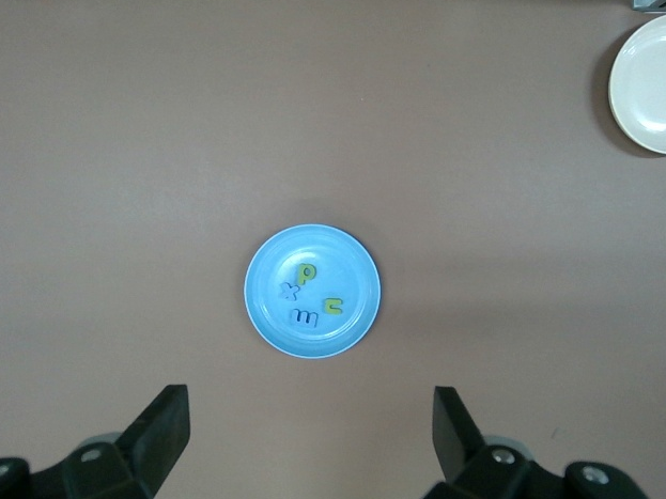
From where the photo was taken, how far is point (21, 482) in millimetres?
97

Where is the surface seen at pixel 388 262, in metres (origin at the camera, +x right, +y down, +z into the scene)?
(0.085, 0.020, 0.632)

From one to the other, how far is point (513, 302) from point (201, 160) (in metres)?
0.524

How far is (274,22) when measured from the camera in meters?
0.615

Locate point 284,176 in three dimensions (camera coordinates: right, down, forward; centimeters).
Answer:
(-7.2, -10.9, 62.6)

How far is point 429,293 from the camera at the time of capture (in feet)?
2.081

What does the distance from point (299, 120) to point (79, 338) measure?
1.563 ft

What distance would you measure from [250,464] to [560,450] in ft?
1.619

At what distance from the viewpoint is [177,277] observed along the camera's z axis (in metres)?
0.633

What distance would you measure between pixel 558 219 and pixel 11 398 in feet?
2.925

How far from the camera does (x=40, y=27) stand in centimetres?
61.4

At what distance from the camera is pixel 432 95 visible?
621 mm

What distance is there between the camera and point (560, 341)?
639 mm

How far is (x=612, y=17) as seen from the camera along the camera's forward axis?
2.019ft

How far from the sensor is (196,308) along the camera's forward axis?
636 mm

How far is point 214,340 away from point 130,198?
0.250 m

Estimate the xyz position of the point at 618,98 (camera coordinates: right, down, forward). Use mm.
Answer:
(425, -225, 610)

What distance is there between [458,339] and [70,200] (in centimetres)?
63.0
